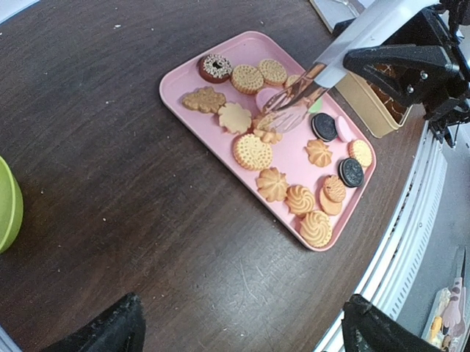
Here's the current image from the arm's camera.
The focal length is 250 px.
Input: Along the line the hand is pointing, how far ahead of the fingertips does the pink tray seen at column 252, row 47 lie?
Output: 13.9 in
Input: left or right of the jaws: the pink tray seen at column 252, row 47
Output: Right
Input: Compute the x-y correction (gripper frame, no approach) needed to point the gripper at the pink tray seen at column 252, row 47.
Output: 0.5 in right; 5.5 in up
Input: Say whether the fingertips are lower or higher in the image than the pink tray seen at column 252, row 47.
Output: Lower
